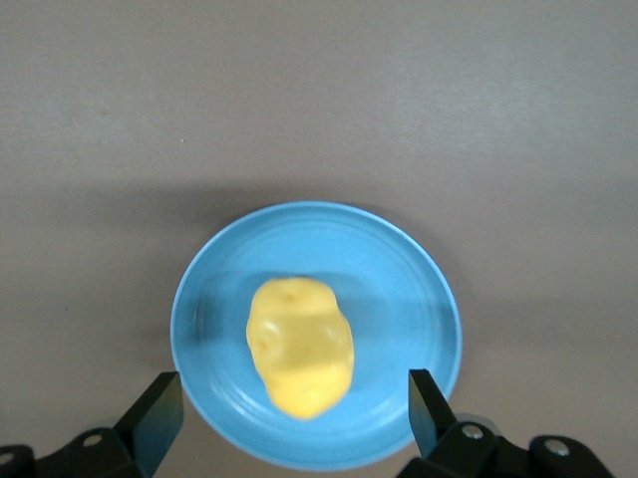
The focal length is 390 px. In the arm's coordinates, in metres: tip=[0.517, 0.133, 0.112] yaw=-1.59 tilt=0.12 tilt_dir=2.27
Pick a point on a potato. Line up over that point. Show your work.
Potato: pixel (300, 344)
Spot straight below the gripper: (311, 322)
Error right in the image ≈ -0.007 m
Error up in the image ≈ -0.012 m
Image right, in the arm's axes = (cos(yaw), sin(yaw)) = (cos(-1.59), sin(-1.59)) = (-0.019, -1.000)
Image up, in the arm's axes = (-sin(yaw), cos(yaw)) = (1.000, -0.019)
Move = error right × image right + error up × image up = -0.007 × (-0.019, -1.000) + (-0.012) × (1.000, -0.019) = (-0.012, 0.007) m
New position = tip + move = (0.517, 0.133) + (-0.012, 0.007) = (0.505, 0.140) m
Distance to move = √((-0.012)² + 0.007²) = 0.014 m
Lined up to begin with (within 0.02 m)? 0.014 < 0.02, so yes
